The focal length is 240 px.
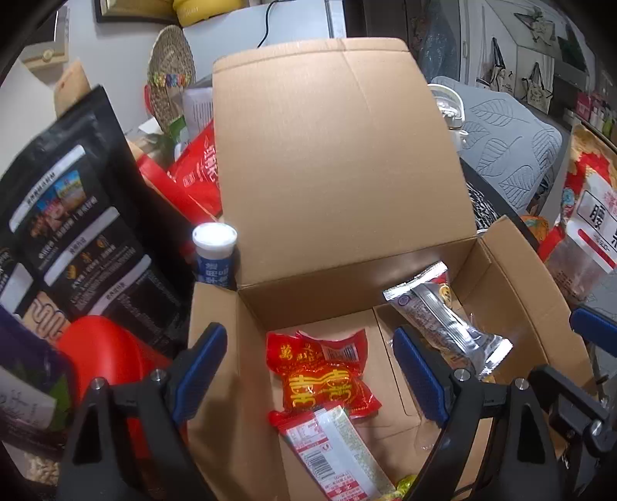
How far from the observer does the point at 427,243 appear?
189mm

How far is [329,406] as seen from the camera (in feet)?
0.545

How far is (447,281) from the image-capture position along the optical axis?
189mm

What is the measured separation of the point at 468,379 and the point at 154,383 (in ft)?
0.367

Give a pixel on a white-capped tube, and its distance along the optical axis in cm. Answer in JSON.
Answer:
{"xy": [214, 254], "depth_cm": 15.8}

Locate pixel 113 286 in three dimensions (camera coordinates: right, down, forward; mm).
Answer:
(-150, 20, 138)

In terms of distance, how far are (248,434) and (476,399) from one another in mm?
133

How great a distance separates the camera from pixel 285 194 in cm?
18.2

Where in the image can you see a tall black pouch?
(77,231)

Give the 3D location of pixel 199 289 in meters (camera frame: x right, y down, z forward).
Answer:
(-0.077, 0.020, 0.155)

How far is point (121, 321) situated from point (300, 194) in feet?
0.611

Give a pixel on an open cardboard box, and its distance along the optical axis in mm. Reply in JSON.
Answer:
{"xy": [331, 153], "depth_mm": 182}

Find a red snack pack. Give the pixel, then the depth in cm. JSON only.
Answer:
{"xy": [324, 378], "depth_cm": 17.9}

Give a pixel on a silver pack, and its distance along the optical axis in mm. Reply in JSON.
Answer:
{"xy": [443, 323], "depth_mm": 160}

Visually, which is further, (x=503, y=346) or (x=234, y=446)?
(x=503, y=346)

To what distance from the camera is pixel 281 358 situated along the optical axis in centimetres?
18.8

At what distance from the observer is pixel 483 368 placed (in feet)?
0.467

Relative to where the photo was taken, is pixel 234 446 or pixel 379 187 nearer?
pixel 234 446

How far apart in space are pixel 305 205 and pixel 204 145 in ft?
0.673

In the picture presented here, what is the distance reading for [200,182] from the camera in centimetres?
26.7

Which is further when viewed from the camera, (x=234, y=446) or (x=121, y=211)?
(x=121, y=211)

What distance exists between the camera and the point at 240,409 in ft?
0.411
